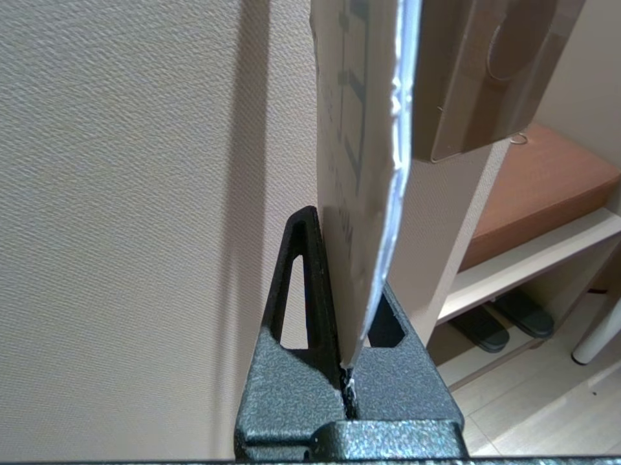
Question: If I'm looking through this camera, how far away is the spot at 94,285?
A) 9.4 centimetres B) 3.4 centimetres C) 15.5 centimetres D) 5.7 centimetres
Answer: C)

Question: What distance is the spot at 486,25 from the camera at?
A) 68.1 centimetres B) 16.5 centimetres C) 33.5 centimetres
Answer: B)

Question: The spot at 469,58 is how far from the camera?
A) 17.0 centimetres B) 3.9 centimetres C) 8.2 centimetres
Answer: A)

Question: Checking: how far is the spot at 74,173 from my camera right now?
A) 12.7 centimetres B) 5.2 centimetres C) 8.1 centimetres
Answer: A)

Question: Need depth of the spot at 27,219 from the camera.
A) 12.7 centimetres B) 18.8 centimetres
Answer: A)

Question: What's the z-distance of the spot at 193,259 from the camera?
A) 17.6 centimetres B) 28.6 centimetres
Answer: A)

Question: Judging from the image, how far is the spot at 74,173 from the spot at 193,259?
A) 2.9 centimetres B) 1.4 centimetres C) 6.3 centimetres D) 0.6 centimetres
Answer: C)

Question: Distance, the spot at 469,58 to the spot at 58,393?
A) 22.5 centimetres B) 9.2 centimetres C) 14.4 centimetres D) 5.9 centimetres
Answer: A)

